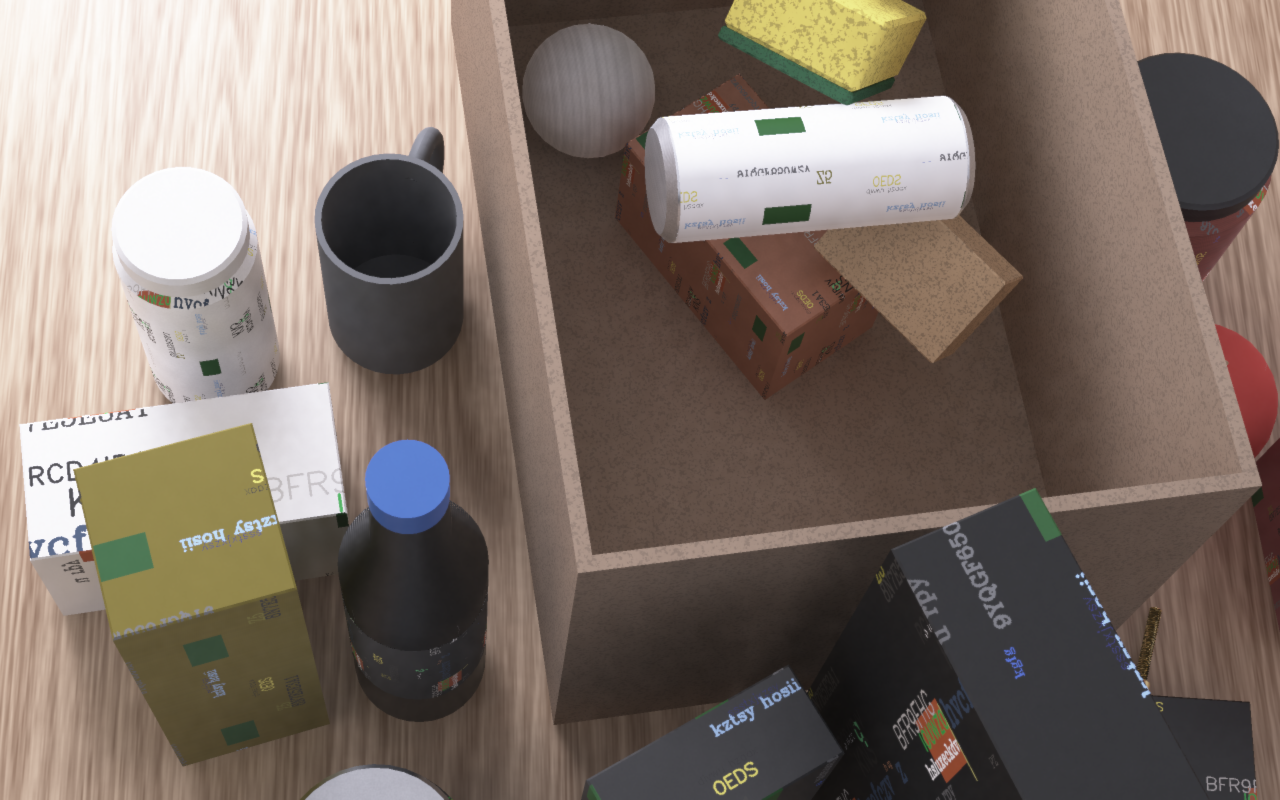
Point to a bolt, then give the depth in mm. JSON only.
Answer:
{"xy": [1148, 643], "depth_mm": 963}

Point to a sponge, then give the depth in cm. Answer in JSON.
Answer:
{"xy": [828, 41], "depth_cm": 86.0}

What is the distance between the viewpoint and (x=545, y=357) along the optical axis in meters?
0.763

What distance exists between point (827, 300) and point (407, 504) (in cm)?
28.8

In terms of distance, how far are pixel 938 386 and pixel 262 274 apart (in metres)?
0.337

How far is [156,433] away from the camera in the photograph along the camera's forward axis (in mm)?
888

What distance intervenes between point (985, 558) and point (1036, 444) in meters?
0.349

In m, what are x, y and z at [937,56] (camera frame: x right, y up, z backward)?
(0.159, 0.183, -1.086)

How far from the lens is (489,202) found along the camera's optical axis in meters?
0.950

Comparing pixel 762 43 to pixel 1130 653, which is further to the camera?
pixel 1130 653

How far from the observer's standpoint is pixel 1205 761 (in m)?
0.923

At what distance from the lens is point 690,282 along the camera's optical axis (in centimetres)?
99.6

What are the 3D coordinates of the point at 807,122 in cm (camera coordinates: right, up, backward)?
(7.0, 11.6, -85.3)

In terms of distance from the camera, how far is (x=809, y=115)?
857 millimetres

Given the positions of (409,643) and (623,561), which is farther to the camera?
(409,643)

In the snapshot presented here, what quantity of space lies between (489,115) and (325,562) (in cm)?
21.8

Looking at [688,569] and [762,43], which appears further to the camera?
[762,43]

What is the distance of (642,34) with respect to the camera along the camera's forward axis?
3.541 feet

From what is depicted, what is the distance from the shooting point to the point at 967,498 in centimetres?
98.9
